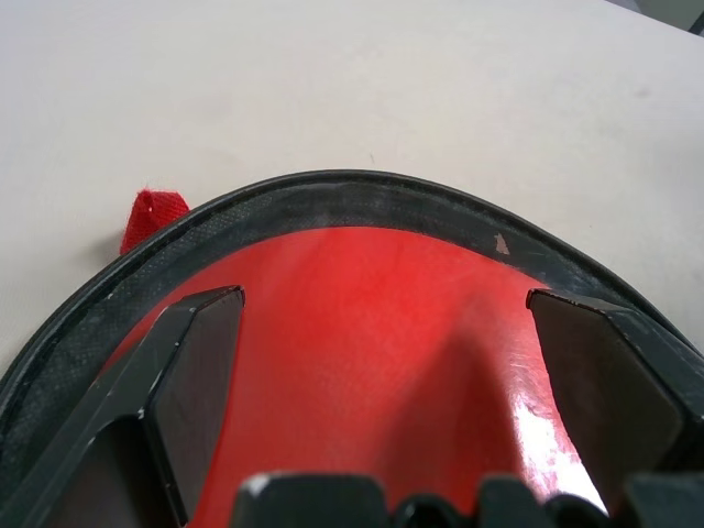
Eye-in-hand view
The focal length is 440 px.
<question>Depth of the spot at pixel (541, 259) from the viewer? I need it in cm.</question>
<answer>In this image, the depth of the spot at pixel (541, 259) is roughly 14.9cm.</answer>
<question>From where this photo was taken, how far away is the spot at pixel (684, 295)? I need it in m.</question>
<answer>The range from the camera to the spot at pixel (684, 295) is 0.178m.</answer>
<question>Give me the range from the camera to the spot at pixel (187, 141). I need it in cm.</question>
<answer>The range from the camera to the spot at pixel (187, 141) is 16.5cm.</answer>
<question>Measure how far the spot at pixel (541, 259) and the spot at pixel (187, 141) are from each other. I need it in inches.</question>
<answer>In the real scene, the spot at pixel (541, 259) and the spot at pixel (187, 141) are separated by 5.4in, point to point.</answer>
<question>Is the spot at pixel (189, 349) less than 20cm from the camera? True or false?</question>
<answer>True.</answer>
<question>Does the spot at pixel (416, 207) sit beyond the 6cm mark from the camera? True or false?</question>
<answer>True.</answer>
